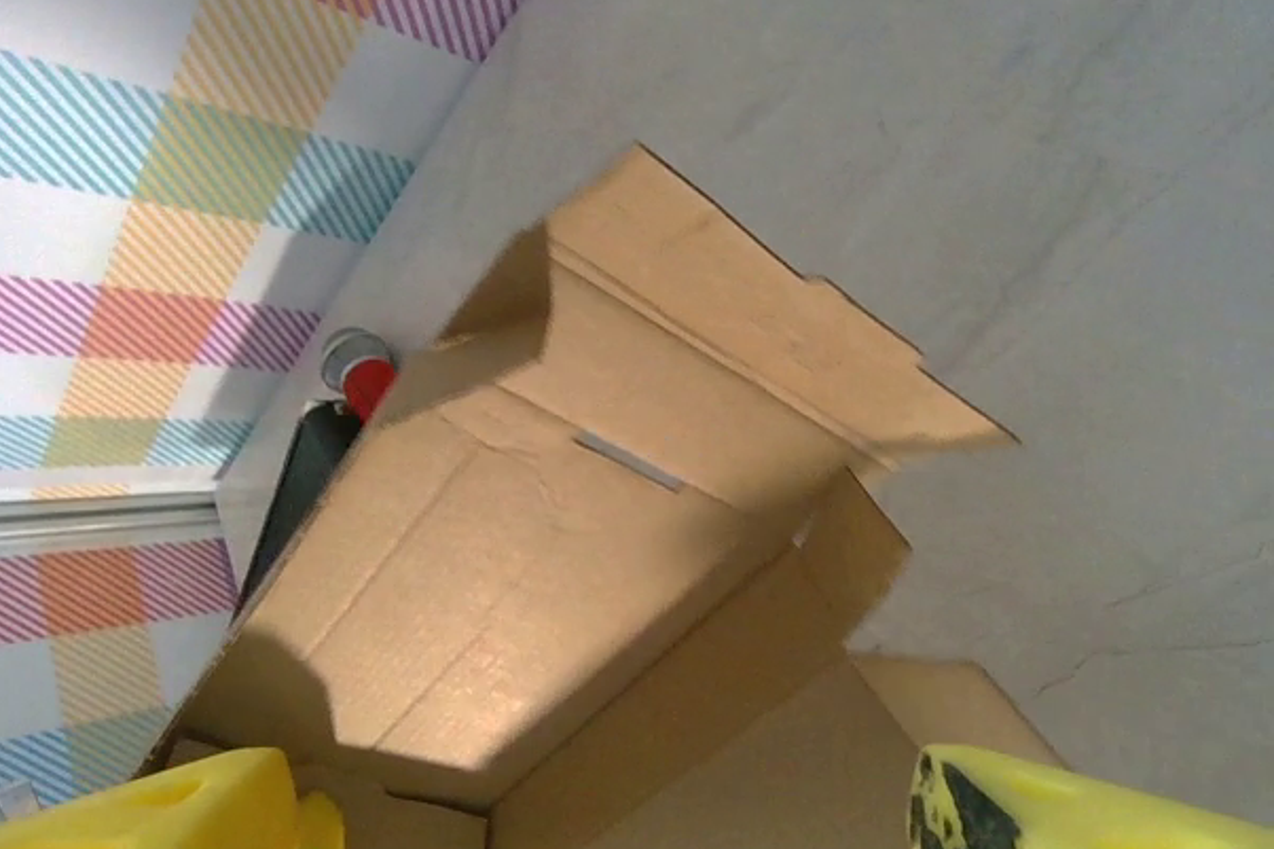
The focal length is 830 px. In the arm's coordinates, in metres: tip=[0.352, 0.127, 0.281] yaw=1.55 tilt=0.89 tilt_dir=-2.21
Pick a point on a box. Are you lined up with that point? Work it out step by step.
Box: at (542, 642)
Where the gripper would land if lowered vertically: (1161, 579)
Offset right in the picture ≈ -0.151 m
Offset up in the picture ≈ -0.018 m
Picture right, in the arm's axes = (cos(yaw), sin(yaw)) = (cos(1.55), sin(1.55)) = (0.021, 1.000)
Picture up, in the arm's axes = (-sin(yaw), cos(yaw)) = (-1.000, 0.021)
Move = offset right × picture right + offset up × picture up = -0.151 × (0.021, 1.000) + (-0.018) × (-1.000, 0.021) = (0.015, -0.151) m
New position = tip + move = (0.352, 0.127) + (0.015, -0.151) = (0.367, -0.024) m
Distance to move = √(0.015² + (-0.151)²) = 0.152 m
Lined up (within 0.02 m)? 0.152 ≥ 0.02, so no
